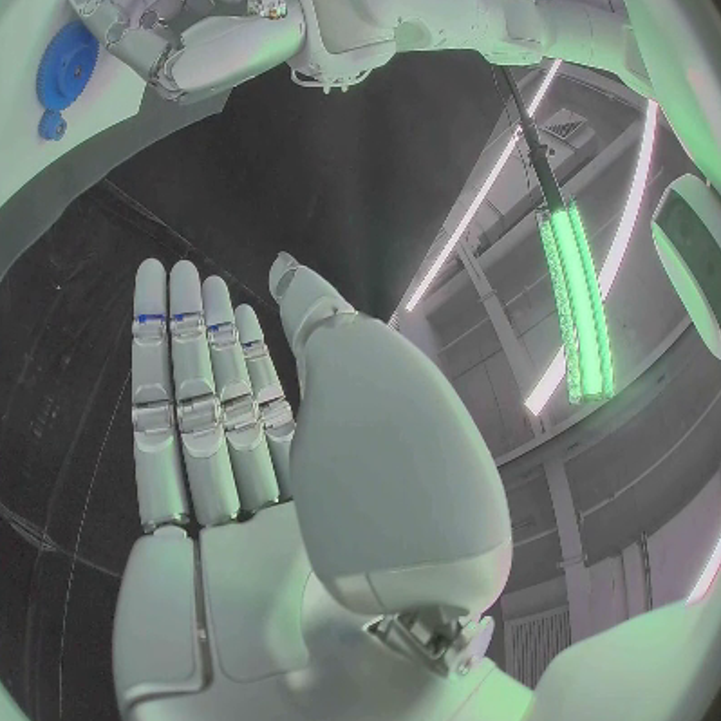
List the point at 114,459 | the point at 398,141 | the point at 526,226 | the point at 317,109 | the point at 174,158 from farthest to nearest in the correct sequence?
the point at 526,226
the point at 398,141
the point at 317,109
the point at 174,158
the point at 114,459

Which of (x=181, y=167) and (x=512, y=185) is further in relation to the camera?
(x=512, y=185)

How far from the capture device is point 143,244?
1.725 ft

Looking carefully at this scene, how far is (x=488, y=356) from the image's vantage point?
102.99 inches

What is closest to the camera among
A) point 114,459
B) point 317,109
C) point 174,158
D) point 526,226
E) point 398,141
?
point 114,459

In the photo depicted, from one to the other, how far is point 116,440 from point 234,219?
658mm

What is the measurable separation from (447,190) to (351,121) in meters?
0.547

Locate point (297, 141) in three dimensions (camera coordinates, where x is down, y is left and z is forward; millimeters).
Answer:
(-564, 186, 641)

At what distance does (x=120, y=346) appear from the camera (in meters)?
0.435

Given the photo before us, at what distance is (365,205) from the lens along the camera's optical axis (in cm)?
89.3

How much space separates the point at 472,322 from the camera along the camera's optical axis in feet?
9.088

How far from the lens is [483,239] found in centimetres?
287.0

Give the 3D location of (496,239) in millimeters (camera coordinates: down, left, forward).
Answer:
(-1214, -1772, 2760)

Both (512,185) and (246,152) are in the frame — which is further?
(512,185)

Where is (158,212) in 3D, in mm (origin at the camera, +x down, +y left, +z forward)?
(-381, 626, 538)

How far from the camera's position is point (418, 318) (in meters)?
3.094

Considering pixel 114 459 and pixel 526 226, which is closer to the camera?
pixel 114 459

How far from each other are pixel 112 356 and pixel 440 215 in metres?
1.333

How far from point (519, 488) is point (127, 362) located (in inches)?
111.37

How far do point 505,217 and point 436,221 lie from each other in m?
2.372

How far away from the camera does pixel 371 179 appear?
2.732 ft

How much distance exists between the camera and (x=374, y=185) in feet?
2.805

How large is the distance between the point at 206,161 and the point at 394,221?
29.89 inches
